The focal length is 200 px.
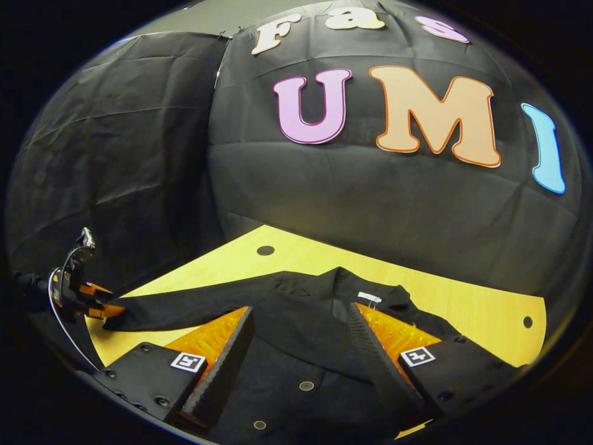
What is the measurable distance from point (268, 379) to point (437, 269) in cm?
53.7

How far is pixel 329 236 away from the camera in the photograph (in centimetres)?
67.6

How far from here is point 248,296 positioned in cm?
39.2

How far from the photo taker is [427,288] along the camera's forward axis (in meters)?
0.398

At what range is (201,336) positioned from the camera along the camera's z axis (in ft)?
0.289

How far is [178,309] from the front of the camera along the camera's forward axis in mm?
338

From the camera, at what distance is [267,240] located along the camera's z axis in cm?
65.9

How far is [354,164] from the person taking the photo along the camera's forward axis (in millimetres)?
560

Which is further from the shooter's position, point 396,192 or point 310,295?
point 396,192

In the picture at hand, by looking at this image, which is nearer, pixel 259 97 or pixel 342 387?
pixel 342 387

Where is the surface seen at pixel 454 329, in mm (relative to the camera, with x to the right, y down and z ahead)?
(303, 218, 242)

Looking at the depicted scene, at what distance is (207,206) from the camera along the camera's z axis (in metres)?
1.030

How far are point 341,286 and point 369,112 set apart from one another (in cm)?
53.4

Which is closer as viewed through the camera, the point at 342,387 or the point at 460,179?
the point at 342,387

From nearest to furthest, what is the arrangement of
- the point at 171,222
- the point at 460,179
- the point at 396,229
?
the point at 460,179, the point at 396,229, the point at 171,222

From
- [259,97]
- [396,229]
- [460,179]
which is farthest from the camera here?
[259,97]

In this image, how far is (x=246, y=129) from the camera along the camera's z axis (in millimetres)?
762

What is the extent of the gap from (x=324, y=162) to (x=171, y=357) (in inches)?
25.24

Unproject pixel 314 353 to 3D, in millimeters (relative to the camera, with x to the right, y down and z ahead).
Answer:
(29, 228, 252)

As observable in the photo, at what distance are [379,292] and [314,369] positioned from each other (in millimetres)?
233

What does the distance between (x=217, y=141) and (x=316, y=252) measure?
0.778 meters

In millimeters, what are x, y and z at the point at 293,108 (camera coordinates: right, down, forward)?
(-11, -459, 615)

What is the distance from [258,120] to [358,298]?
773 mm
